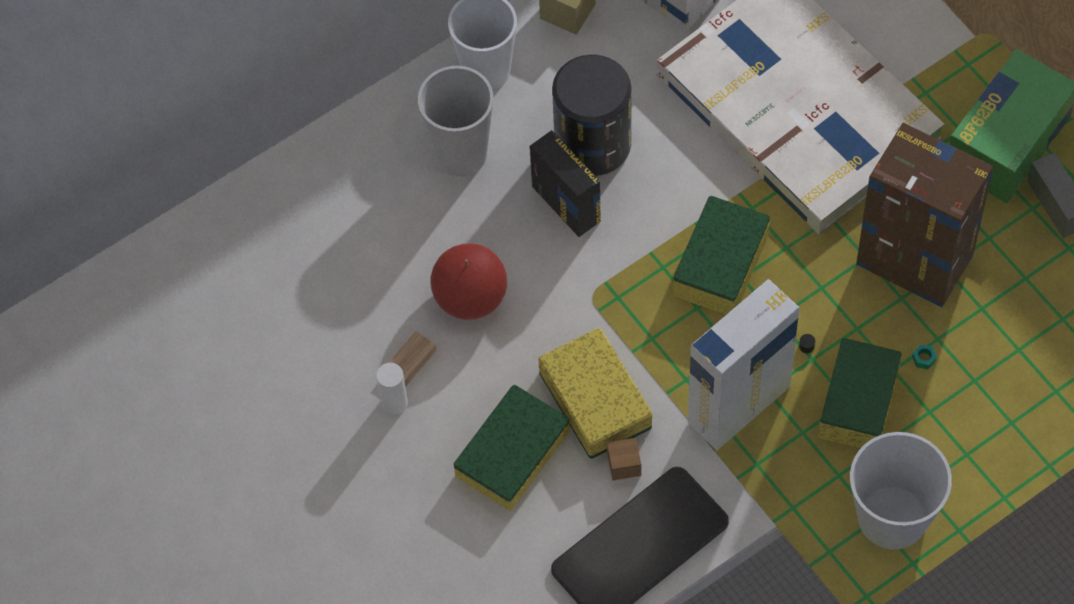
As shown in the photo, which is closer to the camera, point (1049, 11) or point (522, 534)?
point (522, 534)

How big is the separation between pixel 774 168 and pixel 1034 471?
1.245 ft

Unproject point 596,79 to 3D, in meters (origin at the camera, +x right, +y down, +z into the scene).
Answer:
(0.056, -0.208, 2.735)

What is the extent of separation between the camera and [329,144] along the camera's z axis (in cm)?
283.9

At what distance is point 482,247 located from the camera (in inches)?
107.12

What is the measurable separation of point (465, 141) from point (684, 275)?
9.48 inches

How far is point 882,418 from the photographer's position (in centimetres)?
264.7

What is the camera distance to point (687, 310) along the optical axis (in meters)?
2.75

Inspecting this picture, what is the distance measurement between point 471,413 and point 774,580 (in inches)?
38.21

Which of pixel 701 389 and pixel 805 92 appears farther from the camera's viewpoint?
pixel 805 92

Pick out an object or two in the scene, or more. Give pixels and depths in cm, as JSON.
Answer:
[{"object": "nut", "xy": [921, 362], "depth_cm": 270.4}, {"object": "box", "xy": [742, 364], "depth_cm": 255.5}]

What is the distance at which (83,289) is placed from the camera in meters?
2.78

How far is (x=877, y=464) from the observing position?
8.589 feet

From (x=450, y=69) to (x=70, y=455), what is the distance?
50.3 cm

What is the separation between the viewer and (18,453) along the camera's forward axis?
2702 millimetres

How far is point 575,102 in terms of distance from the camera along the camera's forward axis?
8.938ft

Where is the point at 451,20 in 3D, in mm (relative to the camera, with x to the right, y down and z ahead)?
(-81, -268, 2794)

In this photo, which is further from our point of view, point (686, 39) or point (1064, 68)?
point (1064, 68)
